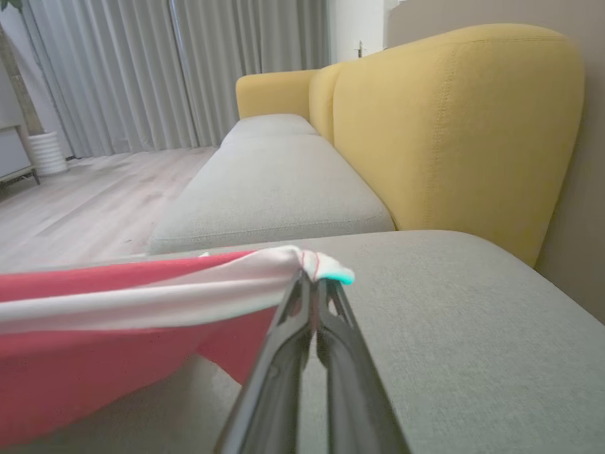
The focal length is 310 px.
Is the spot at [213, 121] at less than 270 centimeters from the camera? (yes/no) no
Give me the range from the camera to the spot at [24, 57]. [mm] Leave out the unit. 3056
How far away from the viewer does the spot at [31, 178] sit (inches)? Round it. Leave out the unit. 114
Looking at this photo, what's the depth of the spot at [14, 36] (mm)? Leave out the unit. 2967
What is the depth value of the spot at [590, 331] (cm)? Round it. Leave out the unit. 29
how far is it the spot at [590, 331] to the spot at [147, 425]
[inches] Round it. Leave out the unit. 16
